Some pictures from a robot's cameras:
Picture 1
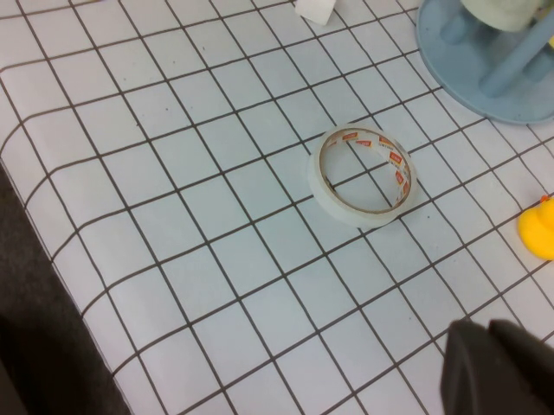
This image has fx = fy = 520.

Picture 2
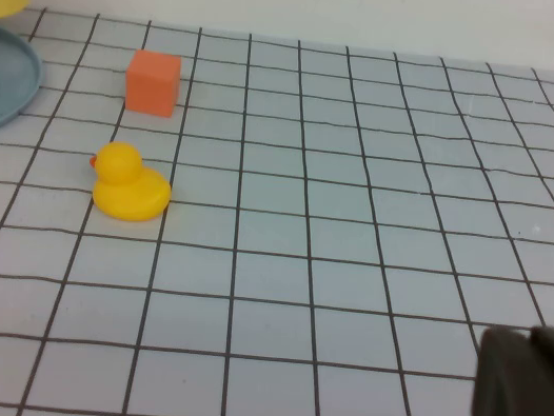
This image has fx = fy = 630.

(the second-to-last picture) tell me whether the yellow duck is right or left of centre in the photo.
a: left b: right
b
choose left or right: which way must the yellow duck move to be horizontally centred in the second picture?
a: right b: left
a
